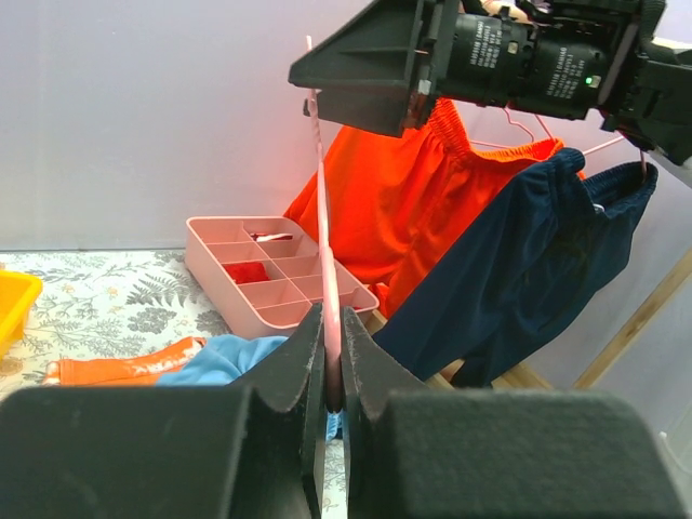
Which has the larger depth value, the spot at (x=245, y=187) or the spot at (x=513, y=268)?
I'd go with the spot at (x=245, y=187).
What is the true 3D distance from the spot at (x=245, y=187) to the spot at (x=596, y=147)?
They're about 67.2 cm apart.
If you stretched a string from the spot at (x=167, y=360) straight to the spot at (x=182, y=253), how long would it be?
Roughly 32.2 cm.
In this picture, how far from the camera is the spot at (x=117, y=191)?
It's about 71.6 cm away.
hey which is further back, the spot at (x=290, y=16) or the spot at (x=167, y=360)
The spot at (x=290, y=16) is more distant.
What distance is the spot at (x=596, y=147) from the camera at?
It's 77.8 cm away.
